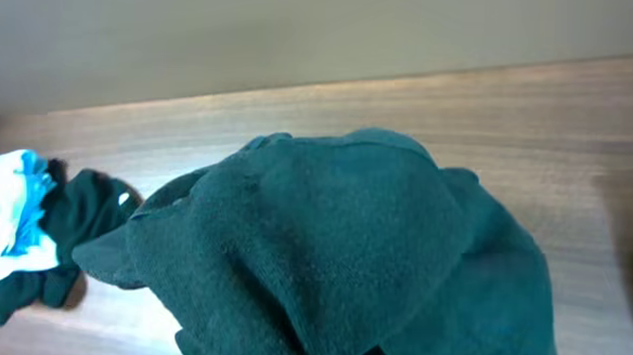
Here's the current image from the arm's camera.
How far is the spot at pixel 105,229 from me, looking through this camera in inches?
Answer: about 20.8 in
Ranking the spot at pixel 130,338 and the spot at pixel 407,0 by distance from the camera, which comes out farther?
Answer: the spot at pixel 130,338
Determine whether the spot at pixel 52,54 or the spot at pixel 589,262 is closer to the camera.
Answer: the spot at pixel 589,262
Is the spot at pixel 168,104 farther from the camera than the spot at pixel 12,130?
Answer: no
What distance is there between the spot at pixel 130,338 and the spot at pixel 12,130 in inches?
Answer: about 22.0 in
